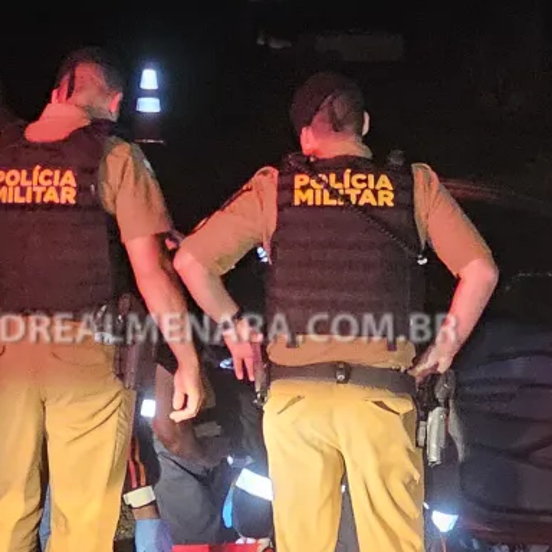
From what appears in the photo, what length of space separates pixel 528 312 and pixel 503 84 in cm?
4126

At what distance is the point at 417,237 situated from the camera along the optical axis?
11.6 m

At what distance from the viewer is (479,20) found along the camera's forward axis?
206 feet

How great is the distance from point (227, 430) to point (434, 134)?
38.0 metres

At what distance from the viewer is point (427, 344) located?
498 inches

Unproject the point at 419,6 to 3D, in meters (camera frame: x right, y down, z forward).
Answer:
(2.53, -4.77, 71.69)

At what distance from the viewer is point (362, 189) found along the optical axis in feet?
37.7

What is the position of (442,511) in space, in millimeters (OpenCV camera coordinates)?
(551, 780, 13416)

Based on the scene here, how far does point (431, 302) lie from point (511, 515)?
1.22 meters

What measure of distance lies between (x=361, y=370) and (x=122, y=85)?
1.34m

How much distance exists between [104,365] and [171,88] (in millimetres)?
50563

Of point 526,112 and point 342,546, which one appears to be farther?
point 526,112

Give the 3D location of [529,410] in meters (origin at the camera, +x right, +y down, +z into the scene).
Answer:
(0.88, 0.47, 14.09)

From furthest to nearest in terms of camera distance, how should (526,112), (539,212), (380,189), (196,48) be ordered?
(196,48), (526,112), (539,212), (380,189)

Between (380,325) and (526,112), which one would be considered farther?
(526,112)

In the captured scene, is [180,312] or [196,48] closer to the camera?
[180,312]

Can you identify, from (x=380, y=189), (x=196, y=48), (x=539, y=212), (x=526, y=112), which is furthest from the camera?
(x=196, y=48)

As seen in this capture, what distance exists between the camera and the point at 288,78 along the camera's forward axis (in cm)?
6458

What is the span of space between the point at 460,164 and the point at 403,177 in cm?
3446

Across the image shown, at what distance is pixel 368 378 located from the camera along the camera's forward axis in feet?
37.8

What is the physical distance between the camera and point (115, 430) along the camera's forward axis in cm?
1222

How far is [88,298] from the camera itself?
12135 millimetres

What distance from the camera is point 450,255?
1159cm
